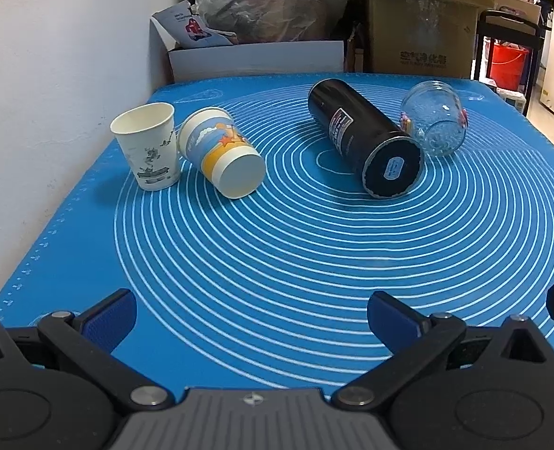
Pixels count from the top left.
Where in the image can you see a white paper cup?

x=148, y=146

Can you see a black tumbler?

yes

Is distance camera to the blue mat at x=300, y=241 smaller than 60 centimetres?

yes

